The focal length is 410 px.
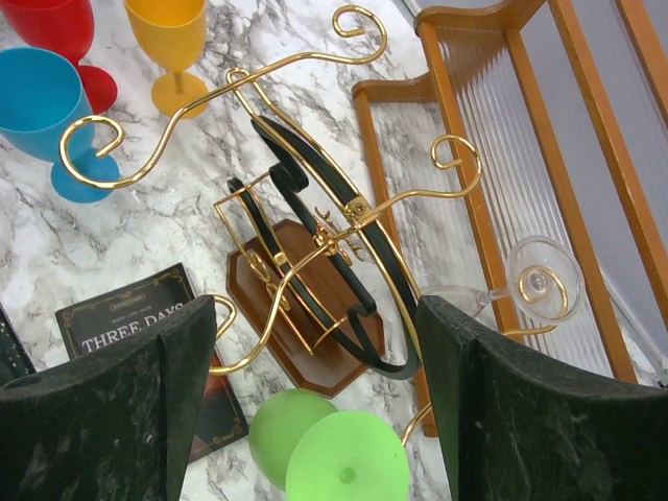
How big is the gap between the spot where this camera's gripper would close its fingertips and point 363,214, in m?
0.111

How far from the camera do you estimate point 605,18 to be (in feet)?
1.294

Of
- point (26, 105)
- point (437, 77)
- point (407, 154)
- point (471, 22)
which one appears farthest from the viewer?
point (407, 154)

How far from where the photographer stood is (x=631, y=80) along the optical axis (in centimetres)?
37.5

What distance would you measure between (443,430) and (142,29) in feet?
1.492

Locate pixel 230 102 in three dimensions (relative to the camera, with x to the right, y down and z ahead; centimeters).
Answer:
(-14.9, -21.0, 57.5)

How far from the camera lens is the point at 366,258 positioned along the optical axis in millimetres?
562

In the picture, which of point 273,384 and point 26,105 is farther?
point 273,384

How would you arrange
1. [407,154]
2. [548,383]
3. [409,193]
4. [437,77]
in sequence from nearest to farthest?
1. [548,383]
2. [409,193]
3. [437,77]
4. [407,154]

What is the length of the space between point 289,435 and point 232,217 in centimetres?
30.7

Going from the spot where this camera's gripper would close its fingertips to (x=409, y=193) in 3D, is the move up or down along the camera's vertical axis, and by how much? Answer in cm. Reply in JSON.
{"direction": "up", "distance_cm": 6.1}

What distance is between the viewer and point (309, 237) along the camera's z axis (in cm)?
53.8

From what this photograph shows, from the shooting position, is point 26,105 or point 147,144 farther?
point 147,144

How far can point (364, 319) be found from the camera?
1.715ft

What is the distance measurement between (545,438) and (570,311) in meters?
0.281

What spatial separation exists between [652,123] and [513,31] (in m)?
0.242

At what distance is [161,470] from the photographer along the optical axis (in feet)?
0.324

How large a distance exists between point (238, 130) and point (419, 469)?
0.498 metres

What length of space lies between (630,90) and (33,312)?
64.4 centimetres

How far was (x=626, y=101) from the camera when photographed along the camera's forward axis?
0.373 metres

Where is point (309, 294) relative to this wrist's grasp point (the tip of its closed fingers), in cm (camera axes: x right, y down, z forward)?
(-2.5, 3.3, 34.8)

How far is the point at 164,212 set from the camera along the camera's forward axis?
1.676 feet

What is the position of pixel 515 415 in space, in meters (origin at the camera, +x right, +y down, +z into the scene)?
(0.032, 0.029, 0.073)

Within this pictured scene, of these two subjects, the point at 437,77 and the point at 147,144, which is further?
the point at 147,144

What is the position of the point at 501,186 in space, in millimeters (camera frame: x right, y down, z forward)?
(201, -80, 497)

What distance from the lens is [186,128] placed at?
0.548 m

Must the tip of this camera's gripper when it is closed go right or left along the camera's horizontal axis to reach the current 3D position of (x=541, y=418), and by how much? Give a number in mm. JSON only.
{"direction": "right", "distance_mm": 39}
